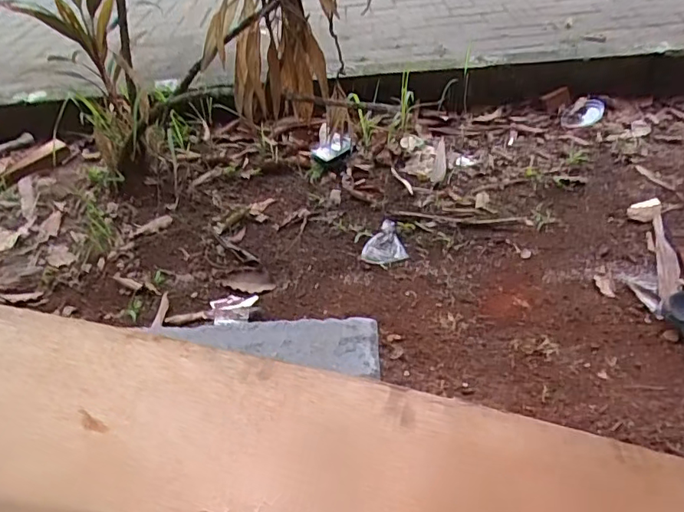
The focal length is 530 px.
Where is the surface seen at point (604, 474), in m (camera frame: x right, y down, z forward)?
(0.242, 0.201, 0.490)

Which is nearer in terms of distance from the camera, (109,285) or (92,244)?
(109,285)

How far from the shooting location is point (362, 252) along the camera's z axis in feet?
3.29

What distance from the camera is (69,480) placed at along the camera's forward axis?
1.168ft

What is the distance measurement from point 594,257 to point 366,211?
0.45m

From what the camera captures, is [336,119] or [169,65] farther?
[169,65]

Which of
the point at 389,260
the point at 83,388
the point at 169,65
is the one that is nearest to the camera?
the point at 83,388

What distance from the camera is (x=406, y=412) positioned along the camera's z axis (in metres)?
0.46

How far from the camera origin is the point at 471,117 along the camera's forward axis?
1.45 m

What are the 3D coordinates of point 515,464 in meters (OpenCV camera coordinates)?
(0.151, 0.182, 0.463)

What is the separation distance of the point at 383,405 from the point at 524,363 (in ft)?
1.25

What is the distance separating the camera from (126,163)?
124.3cm

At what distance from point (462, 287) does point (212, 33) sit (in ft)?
2.11

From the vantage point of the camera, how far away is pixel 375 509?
0.40 meters

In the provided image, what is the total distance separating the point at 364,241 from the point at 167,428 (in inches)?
26.68

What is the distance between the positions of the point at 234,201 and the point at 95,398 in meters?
0.84

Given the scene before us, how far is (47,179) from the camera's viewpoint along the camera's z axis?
139.1 cm

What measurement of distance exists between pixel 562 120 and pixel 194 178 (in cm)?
95.9

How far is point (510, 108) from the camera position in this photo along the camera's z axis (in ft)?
4.73

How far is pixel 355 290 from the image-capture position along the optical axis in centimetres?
93.3

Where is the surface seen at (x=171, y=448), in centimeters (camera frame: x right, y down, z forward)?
(-12.4, 14.0, 38.7)

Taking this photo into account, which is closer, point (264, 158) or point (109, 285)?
point (109, 285)

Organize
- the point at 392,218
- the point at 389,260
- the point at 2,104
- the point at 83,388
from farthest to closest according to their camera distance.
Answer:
the point at 2,104, the point at 392,218, the point at 389,260, the point at 83,388
